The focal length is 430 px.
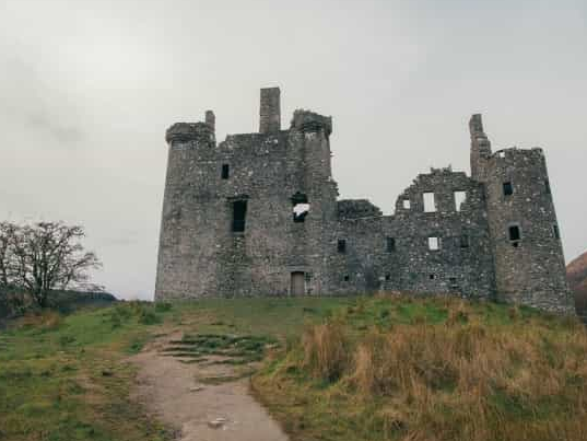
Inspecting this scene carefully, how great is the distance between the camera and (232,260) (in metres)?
25.5

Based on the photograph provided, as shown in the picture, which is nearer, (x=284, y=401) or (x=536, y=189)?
(x=284, y=401)

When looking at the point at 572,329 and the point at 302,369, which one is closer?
the point at 302,369

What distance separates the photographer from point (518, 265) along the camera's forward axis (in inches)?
940

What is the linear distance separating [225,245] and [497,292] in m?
15.8

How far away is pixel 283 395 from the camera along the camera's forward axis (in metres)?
8.04

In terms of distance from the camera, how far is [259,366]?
10.7 meters

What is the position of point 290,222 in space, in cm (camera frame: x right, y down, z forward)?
(-22, 13, 2562)

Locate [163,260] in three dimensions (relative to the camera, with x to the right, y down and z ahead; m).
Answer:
(-7.80, 2.42, 25.55)

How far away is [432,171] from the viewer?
85.9 feet

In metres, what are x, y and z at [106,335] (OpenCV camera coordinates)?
(-6.58, 4.03, 14.98)

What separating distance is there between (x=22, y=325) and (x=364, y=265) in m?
17.4

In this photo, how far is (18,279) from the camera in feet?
85.4

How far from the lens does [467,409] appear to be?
641cm

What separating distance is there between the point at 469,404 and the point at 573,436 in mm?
1993

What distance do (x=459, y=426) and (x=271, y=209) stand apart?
20733 mm

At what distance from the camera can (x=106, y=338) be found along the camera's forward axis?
47.4 feet

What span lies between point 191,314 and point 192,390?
10214 mm

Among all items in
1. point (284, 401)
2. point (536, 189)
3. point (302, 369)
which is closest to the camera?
point (284, 401)

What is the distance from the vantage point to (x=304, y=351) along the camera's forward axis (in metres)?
9.78

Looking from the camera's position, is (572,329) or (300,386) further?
(572,329)

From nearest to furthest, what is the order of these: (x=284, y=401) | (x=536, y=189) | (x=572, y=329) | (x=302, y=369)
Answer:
(x=284, y=401) → (x=302, y=369) → (x=572, y=329) → (x=536, y=189)

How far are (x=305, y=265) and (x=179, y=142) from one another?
36.5ft
